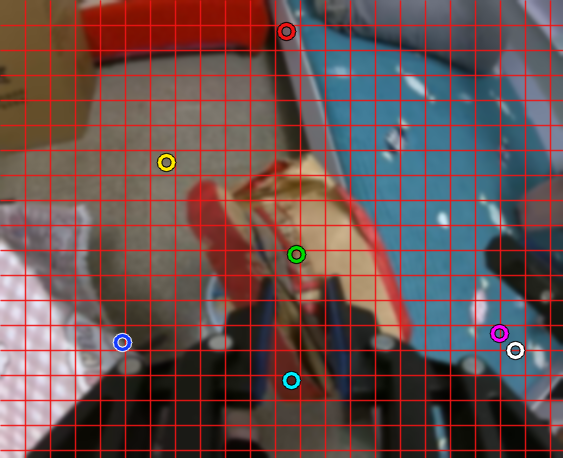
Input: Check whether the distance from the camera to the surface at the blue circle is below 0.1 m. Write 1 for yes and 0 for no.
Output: 0
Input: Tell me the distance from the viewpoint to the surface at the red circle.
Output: 0.892 m
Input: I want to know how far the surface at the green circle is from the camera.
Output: 0.119 m
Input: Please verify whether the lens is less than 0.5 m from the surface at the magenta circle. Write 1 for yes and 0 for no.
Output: 0
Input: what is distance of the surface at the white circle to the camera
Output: 0.633 m
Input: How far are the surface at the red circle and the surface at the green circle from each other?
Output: 1.044 m
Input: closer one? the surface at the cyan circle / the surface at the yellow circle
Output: The surface at the cyan circle
